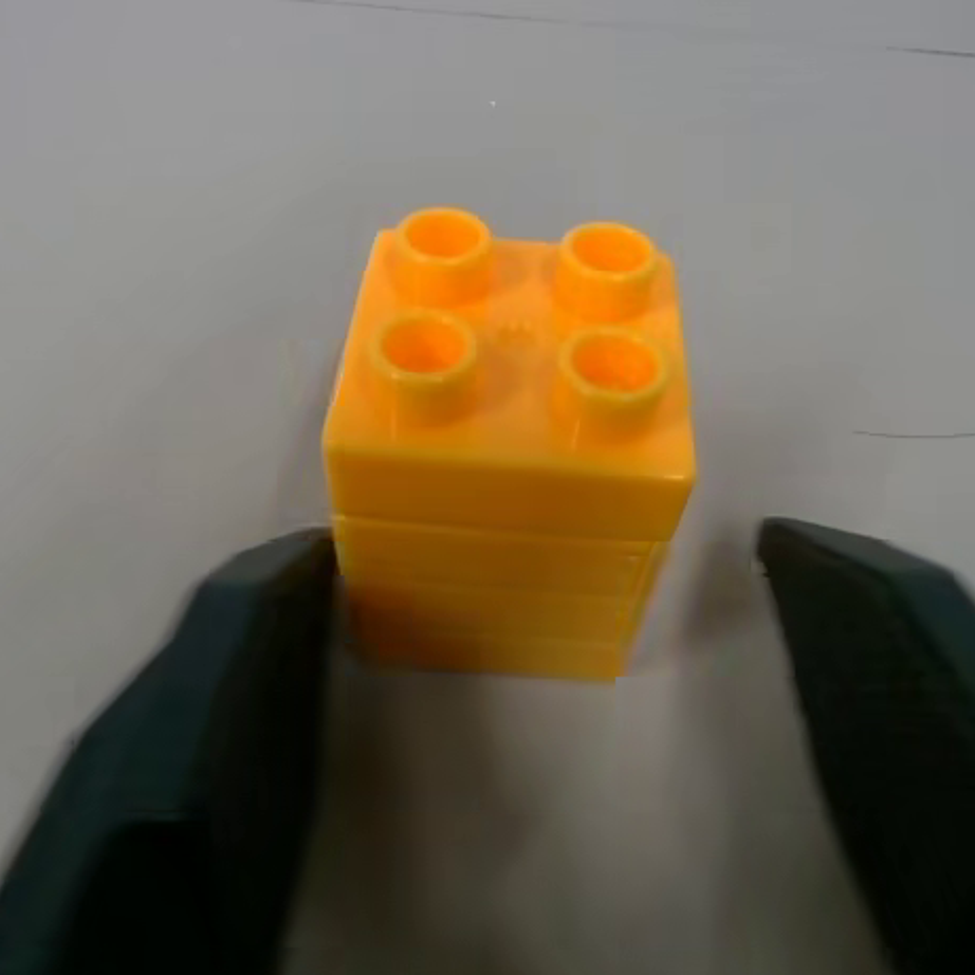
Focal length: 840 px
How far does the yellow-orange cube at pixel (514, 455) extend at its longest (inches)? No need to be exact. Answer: Probably 2 inches.
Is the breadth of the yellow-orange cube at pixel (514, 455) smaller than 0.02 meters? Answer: no
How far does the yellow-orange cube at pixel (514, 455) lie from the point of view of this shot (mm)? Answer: The yellow-orange cube at pixel (514, 455) sits about 74 millimeters away.
